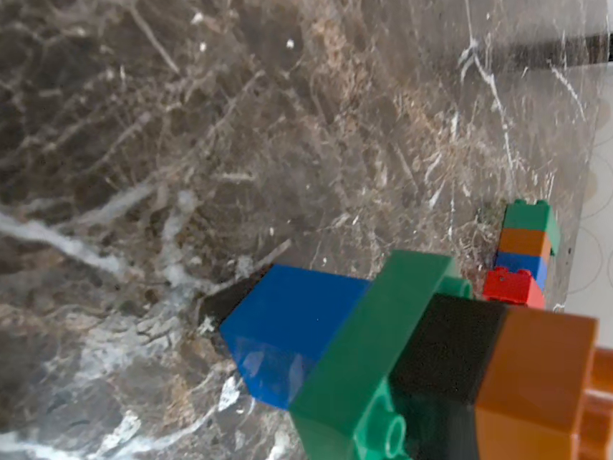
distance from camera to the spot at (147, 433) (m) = 0.128
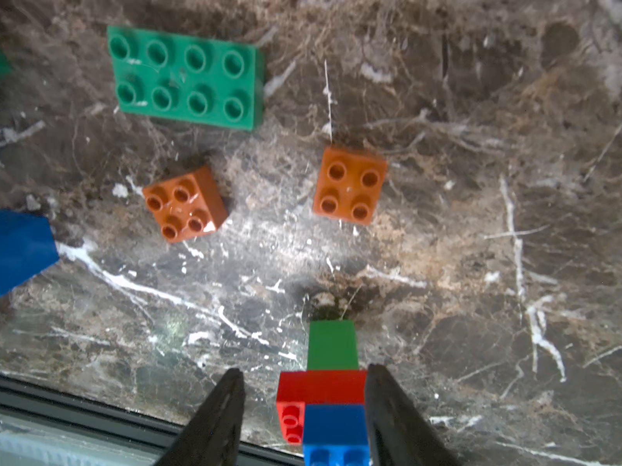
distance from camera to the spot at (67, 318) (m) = 0.207
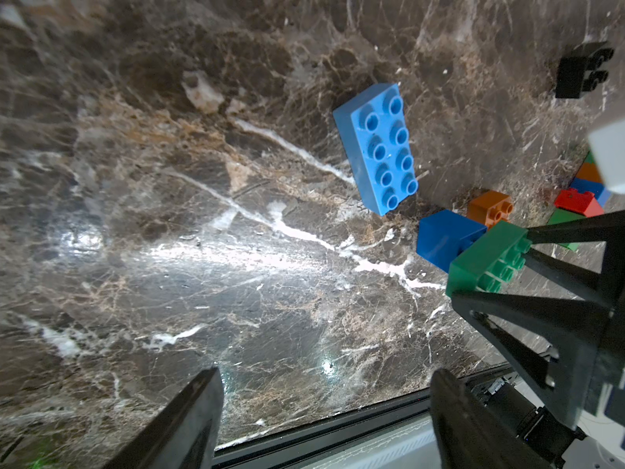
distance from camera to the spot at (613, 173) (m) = 0.098
